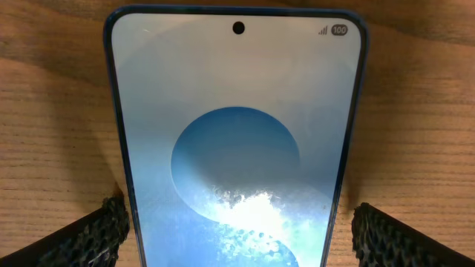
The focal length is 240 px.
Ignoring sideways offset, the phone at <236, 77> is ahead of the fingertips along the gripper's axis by 0.008 metres.
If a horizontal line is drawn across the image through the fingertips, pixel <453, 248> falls below it.
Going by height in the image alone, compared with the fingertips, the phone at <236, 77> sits higher.
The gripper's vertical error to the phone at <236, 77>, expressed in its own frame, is 0.054 metres up.
